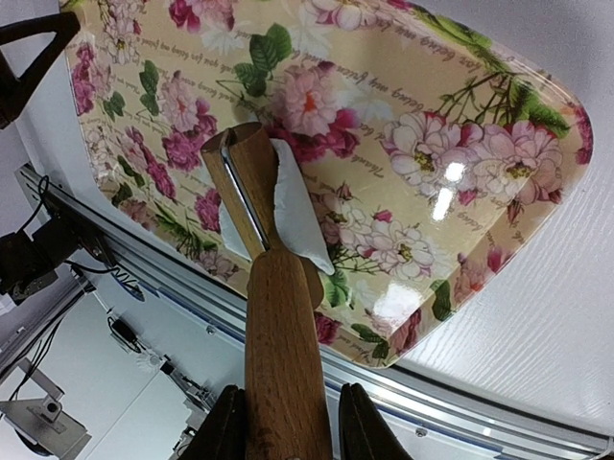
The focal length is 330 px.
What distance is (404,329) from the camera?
0.187 metres

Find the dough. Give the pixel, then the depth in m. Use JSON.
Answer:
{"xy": [296, 218], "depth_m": 0.136}

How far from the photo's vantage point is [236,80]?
0.133 metres

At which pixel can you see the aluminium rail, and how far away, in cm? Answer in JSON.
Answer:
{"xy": [450, 399], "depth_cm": 21.3}

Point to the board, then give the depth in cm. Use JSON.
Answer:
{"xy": [450, 125], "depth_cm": 10.3}

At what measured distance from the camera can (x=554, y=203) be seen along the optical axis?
0.318ft

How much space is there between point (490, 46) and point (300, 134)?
0.083 m

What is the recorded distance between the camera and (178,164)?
0.194 meters

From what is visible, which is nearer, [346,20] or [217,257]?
[346,20]

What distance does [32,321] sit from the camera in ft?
1.843

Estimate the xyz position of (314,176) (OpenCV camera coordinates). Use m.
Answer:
(0.006, -0.024, 0.148)

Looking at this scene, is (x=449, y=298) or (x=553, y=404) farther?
(x=553, y=404)

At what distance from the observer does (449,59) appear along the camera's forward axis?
0.290 ft

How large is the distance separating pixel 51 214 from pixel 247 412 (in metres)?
0.506

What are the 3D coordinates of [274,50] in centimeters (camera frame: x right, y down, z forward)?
(-1.0, -7.0, 11.5)

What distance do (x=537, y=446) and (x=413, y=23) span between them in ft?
1.061

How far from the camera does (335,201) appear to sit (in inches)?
5.98

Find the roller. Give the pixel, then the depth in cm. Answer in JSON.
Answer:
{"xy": [248, 182], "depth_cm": 12.7}

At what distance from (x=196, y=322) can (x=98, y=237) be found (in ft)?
0.548

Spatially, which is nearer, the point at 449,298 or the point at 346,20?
the point at 346,20

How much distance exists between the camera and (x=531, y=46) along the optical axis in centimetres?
7.2
